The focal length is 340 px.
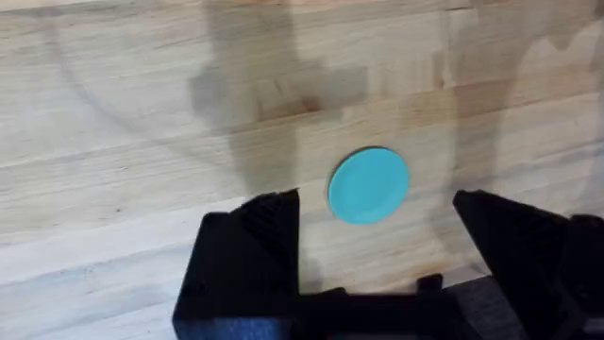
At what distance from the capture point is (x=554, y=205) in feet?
1.918

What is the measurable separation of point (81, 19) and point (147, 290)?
328 mm

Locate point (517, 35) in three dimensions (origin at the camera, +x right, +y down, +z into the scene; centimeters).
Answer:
(27.3, -17.3, 43.0)

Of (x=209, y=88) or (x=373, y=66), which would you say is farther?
(x=373, y=66)

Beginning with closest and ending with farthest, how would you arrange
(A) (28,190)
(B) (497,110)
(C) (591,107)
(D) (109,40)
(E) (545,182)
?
(D) (109,40)
(A) (28,190)
(B) (497,110)
(C) (591,107)
(E) (545,182)

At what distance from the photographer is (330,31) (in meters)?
0.373

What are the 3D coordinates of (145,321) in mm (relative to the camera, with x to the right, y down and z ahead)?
(-213, 206, 477)

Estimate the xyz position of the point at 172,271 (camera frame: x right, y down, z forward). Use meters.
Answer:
(-0.168, 0.129, 0.453)

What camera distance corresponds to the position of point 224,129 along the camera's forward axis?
15.33 inches

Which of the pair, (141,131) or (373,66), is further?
(373,66)

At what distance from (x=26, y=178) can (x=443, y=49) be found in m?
0.487

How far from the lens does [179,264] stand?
452mm

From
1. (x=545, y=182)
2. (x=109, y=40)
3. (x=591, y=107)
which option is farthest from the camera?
(x=545, y=182)

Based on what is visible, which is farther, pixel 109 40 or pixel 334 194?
pixel 334 194

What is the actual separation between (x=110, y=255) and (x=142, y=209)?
0.076m

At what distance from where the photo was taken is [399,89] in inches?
16.61

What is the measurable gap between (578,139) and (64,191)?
71.1 cm

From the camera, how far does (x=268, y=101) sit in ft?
1.273

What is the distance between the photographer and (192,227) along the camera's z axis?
43.3 cm

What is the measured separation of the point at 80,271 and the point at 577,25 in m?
0.700

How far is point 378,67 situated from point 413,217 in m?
0.236

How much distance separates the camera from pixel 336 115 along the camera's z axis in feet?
1.365

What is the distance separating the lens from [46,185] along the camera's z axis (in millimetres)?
368
